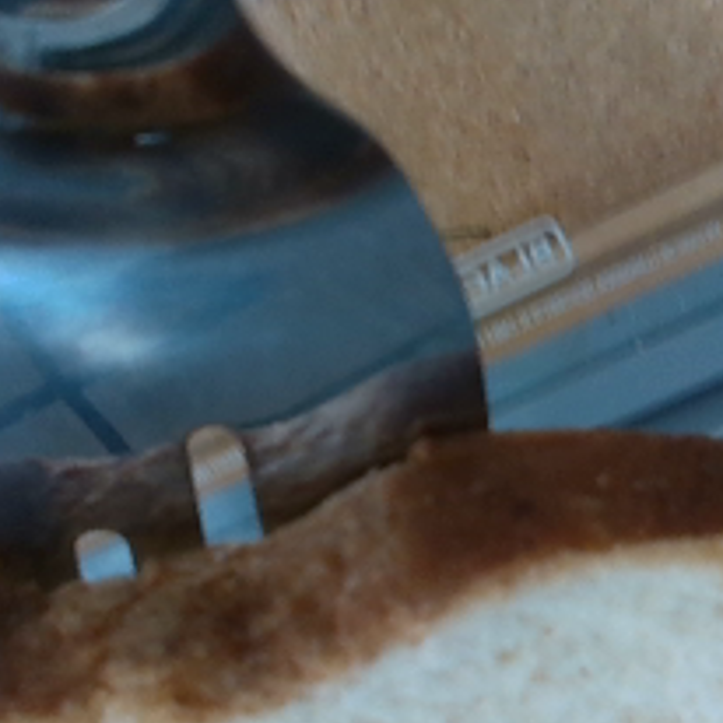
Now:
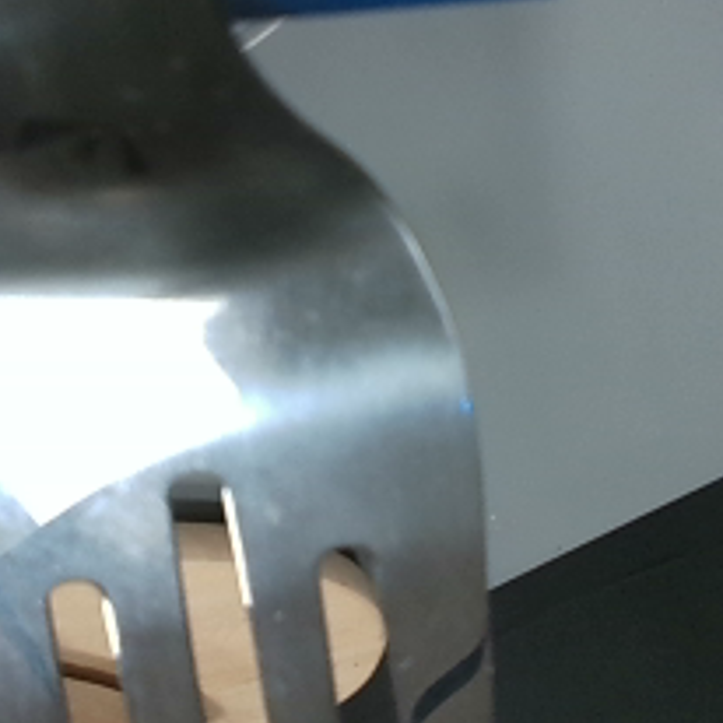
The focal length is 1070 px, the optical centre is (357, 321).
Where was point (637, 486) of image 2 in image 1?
out of view
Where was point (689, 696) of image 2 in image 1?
out of view
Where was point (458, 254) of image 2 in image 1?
out of view
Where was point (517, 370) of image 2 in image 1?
out of view
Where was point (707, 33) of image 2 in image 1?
out of view
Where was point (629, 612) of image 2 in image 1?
out of view
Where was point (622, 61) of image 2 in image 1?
out of view
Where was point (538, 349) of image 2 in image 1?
out of view
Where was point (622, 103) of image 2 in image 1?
out of view
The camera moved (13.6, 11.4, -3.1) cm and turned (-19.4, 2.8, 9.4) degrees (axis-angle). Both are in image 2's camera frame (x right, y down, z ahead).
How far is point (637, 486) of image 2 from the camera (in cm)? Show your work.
Match in image 1: out of view, so can't triangulate
Depth ≈ 26.5 cm
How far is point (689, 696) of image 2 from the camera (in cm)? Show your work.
Match in image 1: out of view, so can't triangulate
Depth ≈ 38.9 cm
